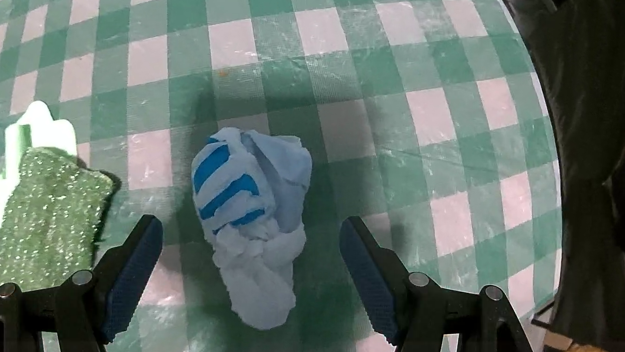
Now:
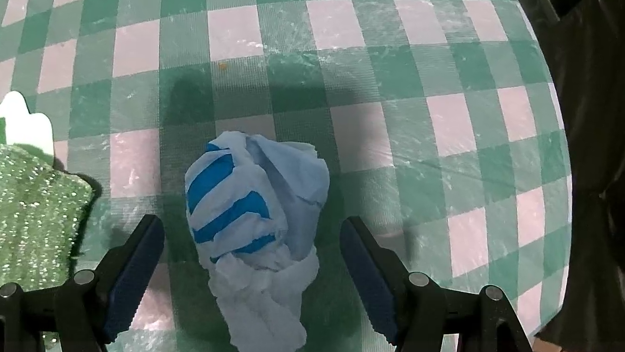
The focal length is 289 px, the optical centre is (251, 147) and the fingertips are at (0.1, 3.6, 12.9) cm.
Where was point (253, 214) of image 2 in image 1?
[246, 192]
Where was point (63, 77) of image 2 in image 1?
[82, 87]
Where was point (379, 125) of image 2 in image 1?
[362, 119]
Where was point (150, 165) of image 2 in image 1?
[163, 161]
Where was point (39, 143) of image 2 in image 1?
[63, 146]
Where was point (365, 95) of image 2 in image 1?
[348, 93]
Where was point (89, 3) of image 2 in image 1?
[103, 20]
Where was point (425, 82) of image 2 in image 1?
[405, 78]
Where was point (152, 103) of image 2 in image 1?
[163, 108]
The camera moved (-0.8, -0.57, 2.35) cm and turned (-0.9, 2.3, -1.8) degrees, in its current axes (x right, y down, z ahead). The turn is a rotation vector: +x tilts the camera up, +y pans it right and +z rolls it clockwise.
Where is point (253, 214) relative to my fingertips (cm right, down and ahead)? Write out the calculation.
In image 1: (246, 192)
Lens distortion: small
Corrected for the turn = (246, 192) rotated by (0.9, -2.3, 1.8) degrees = (233, 187)
Disparity in y = 187 − 214 = -27 px
Pixels from centre = 187 − 147 = 40 px
Depth = (focal length × move down − pixels from centre × move ahead) ÷ disparity = (289 × (-0.57) − 40 × 2.35) ÷ (-27) = (-164.73 − 94) ÷ (-27) = -258.73 ÷ (-27) = 9.6 cm
Right of the camera = (x − centre x) × depth ÷ focal length = (253 − 251) × 9.6 ÷ 289 = 0.1 cm
Down from the camera = (y − centre y) × depth ÷ focal length = (214 − 147) × 9.6 ÷ 289 = 2.2 cm
Offset = (right, down, depth) − fingertips = (0.1, 2.2, 9.6) − (0.1, 3.6, 12.9) = (0.0, -1.4, -3.3) cm
Between the fingers? no
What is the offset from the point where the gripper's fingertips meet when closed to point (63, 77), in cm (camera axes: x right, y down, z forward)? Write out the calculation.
In image 1: (82, 87)
Lens distortion: too large to triangulate
Depth ≈ 15.1 cm
Right of the camera ≈ -12.0 cm
Down from the camera ≈ -4.4 cm
Offset = (right, down, depth) − fingertips = (-12.0, -4.4, 15.1) − (0.1, 3.6, 12.9) = (-12.1, -8.0, 2.2) cm
Between the fingers? no
